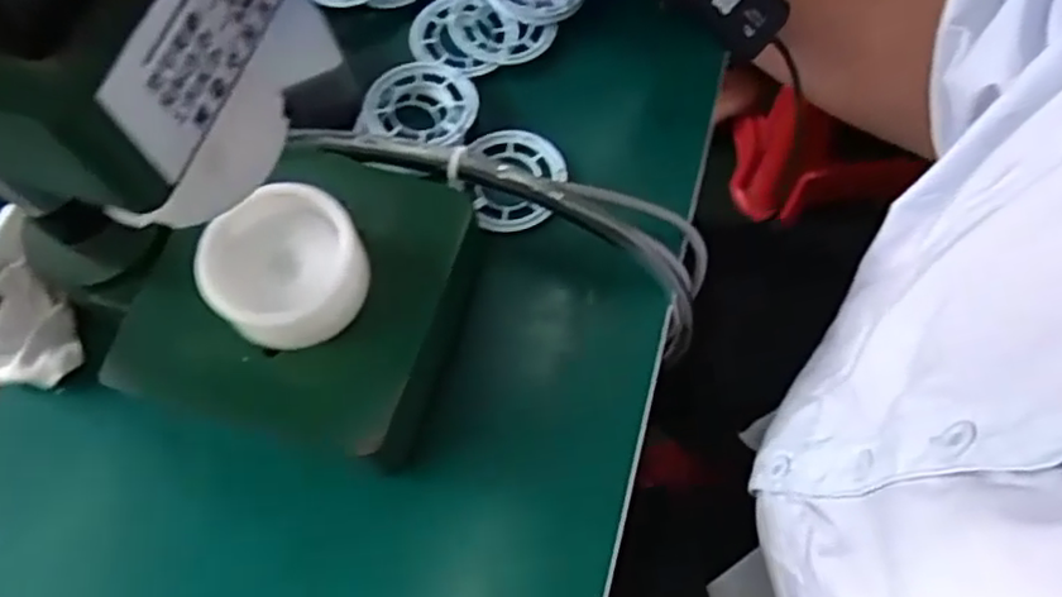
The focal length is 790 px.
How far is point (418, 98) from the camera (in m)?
0.401
